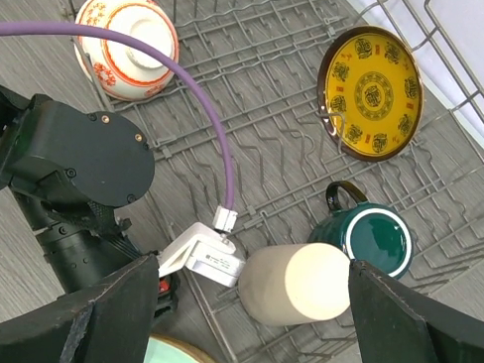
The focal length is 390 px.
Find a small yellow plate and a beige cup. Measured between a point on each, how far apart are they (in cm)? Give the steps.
Small yellow plate: at (369, 79), depth ~ 44.4 cm
Beige cup: at (292, 285), depth ~ 29.8 cm
Gap in the image plane ~ 23.4 cm
Depth gap = 44.4 - 29.8 = 14.6 cm
Total distance = sqrt(gap in the image plane**2 + depth gap**2) = sqrt(23.4**2 + 14.6**2) = 27.6 cm
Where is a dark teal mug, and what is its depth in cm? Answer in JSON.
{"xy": [369, 231], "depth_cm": 37.5}
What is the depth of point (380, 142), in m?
0.459
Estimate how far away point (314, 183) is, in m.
0.483
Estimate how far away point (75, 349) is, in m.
0.084
